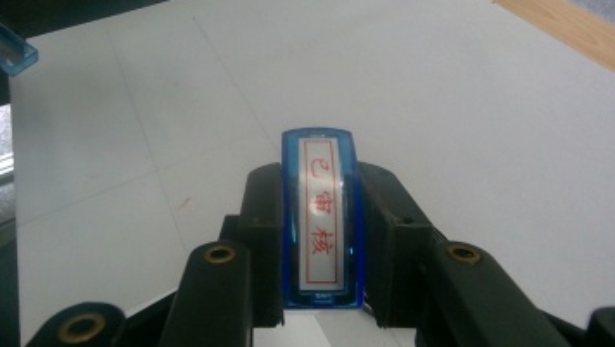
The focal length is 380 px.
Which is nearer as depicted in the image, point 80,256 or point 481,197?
point 80,256

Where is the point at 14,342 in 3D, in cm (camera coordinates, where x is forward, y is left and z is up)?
(22.7, 18.8, -10.9)

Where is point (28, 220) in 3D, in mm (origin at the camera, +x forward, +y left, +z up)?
(264, 207, -35)

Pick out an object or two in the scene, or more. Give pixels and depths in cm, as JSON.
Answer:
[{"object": "blue stamp", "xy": [322, 227], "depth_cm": 9.1}]

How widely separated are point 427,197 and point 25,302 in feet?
0.91

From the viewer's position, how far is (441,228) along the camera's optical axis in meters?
0.26

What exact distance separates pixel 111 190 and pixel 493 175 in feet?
0.94

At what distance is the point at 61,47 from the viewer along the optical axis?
389mm

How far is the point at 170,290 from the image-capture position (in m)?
0.23

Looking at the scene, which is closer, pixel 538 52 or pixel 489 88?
pixel 489 88

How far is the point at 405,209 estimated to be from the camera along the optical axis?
8.2cm

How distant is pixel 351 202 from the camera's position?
0.09 m

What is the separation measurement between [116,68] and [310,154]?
34.5cm

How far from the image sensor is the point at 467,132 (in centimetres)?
30.8

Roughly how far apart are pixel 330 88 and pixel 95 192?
0.701 feet

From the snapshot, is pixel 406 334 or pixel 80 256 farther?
pixel 80 256

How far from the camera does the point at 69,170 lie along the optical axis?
0.29m

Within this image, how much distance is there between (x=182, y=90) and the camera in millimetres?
344
